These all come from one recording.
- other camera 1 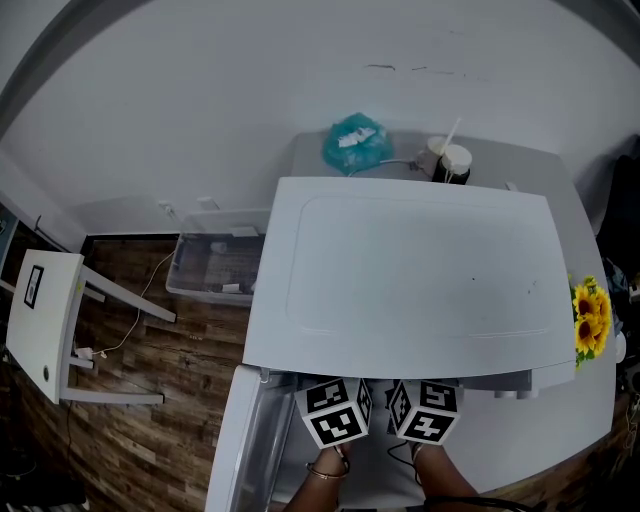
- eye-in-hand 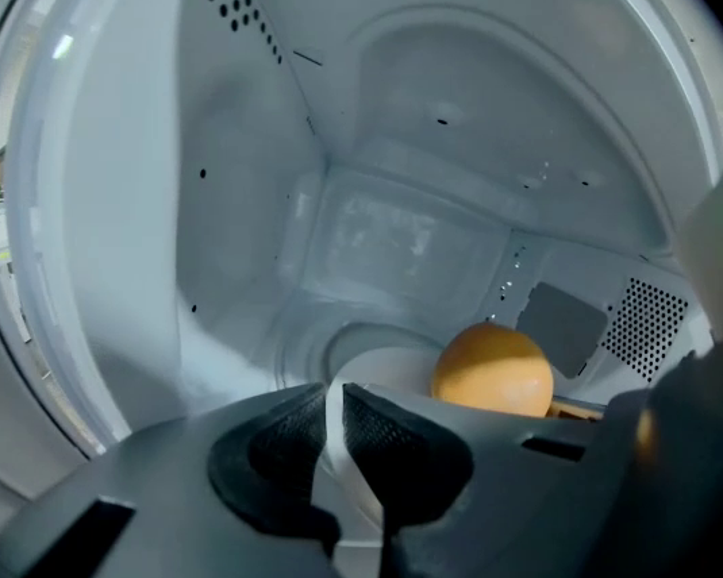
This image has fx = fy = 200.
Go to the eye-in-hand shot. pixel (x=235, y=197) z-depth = 89 millimetres.
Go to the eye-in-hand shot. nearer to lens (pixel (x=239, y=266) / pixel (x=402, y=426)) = Pixel (x=402, y=426).
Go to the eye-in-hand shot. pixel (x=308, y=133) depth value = 122 millimetres.
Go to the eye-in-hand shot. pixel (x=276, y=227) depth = 176 millimetres.
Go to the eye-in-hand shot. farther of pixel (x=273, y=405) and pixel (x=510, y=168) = Pixel (x=510, y=168).
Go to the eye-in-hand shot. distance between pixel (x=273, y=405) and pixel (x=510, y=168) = 234 millimetres.
